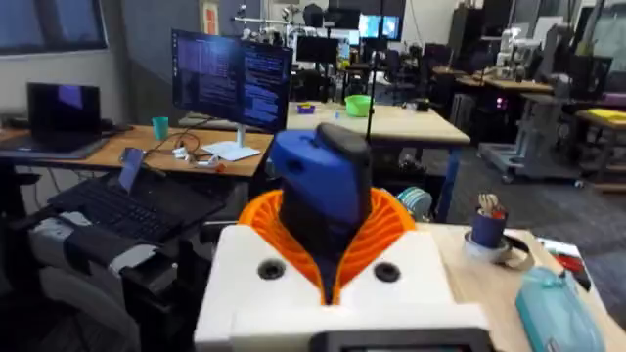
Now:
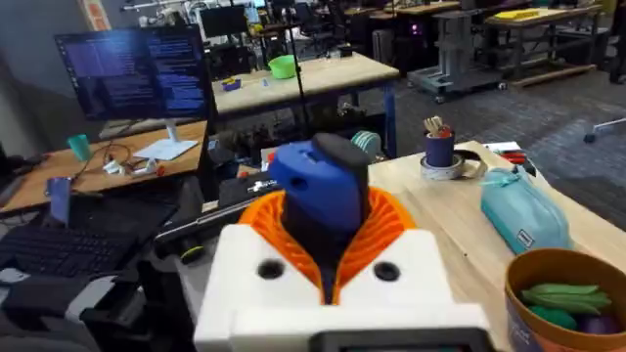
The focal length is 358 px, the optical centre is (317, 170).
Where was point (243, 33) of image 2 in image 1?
[330, 65]
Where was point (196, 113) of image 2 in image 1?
[266, 126]
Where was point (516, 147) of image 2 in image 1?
[576, 252]
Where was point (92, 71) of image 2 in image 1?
[192, 66]
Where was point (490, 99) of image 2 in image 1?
[562, 194]
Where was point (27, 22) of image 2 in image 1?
[155, 12]
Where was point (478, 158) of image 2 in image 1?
[527, 251]
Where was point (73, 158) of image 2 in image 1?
[151, 136]
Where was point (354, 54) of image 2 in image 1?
[430, 111]
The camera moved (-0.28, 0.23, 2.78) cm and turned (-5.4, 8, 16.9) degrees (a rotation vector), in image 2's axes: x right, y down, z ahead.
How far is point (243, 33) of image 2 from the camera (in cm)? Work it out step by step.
In image 1: (330, 65)
Lens distortion: small
Corrected for the turn = (330, 65) rotated by (5.4, -8, -16.9) degrees = (242, 35)
Shift in y = 35 - 33 = 2 px, too small to triangulate
Estimated depth ≈ 399.6 cm
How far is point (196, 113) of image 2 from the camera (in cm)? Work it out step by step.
In image 1: (266, 126)
Lens distortion: small
Corrected for the turn = (266, 126) rotated by (5.4, -8, -16.9) degrees = (197, 115)
Shift in y = 115 - 113 = 2 px, too small to triangulate
Estimated depth ≈ 147.4 cm
